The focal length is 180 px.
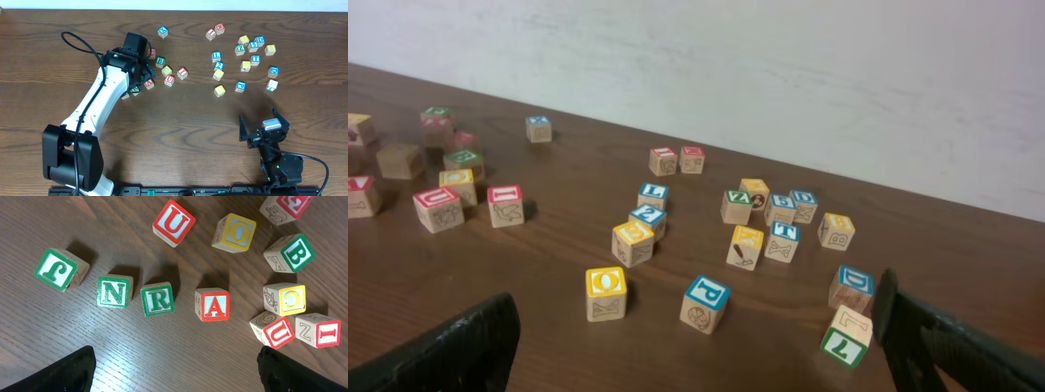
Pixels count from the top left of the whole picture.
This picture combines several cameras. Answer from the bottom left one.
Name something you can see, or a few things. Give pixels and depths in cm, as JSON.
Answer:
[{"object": "table", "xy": [164, 354], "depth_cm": 21.4}, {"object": "cube", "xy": [213, 304], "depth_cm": 17.8}]

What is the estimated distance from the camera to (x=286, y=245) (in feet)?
0.58

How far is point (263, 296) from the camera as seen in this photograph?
21.4 cm

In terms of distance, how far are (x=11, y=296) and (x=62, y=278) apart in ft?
0.26

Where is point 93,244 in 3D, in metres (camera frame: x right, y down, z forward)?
(-0.087, -0.053, 0.186)

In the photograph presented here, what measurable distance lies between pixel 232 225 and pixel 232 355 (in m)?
0.15

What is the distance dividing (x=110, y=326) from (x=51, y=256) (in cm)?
9.2

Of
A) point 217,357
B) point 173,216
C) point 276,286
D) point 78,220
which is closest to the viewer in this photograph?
point 173,216

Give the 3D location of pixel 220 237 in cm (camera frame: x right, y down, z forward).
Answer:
(4.4, -5.6, 17.3)

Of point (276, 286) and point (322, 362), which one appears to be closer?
point (276, 286)

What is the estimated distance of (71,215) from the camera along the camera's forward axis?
179mm

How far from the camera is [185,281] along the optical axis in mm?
202

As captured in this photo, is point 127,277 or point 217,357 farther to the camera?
point 217,357

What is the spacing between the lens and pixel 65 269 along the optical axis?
159 millimetres

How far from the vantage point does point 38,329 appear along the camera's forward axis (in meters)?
0.20

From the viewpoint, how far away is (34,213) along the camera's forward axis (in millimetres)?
176

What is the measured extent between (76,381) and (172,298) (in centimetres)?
10.8

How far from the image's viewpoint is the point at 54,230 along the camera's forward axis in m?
0.18
